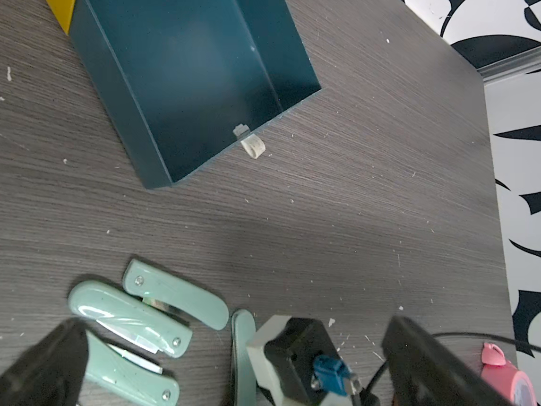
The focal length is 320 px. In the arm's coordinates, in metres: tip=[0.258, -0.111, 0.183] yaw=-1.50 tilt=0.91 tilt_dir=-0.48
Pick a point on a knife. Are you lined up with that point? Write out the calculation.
Knife: pixel (98, 301)
Spot straight below the gripper: (103, 289)
Error right in the picture ≈ -0.004 m
Error up in the picture ≈ -0.008 m
Picture right, in the arm's axes = (cos(yaw), sin(yaw)) = (cos(-1.50), sin(-1.50)) = (0.071, -0.997)
Picture up, in the arm's axes = (-sin(yaw), cos(yaw)) = (0.997, 0.071)
Move = error right × picture right + error up × picture up = -0.004 × (0.071, -0.997) + (-0.008) × (0.997, 0.071) = (-0.008, 0.003) m
New position = tip + move = (0.258, -0.111) + (-0.008, 0.003) = (0.250, -0.108) m
Length of the move = √((-0.008)² + 0.003²) = 0.009 m
Lined up (within 0.02 m)? 0.009 < 0.02, so yes
